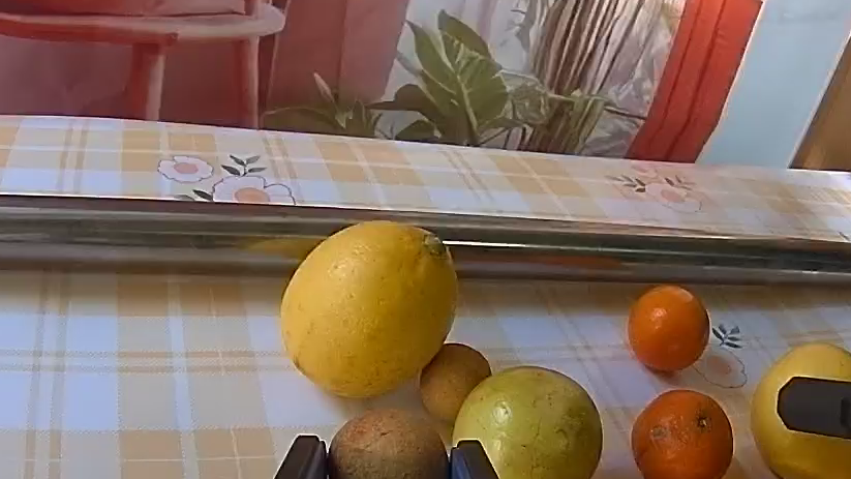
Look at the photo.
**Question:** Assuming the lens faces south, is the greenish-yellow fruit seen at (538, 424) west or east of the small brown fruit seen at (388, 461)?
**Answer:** west

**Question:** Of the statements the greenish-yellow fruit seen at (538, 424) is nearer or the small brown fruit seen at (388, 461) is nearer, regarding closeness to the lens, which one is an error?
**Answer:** the greenish-yellow fruit is nearer

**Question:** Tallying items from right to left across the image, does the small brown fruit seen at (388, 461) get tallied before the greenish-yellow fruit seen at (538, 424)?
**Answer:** no

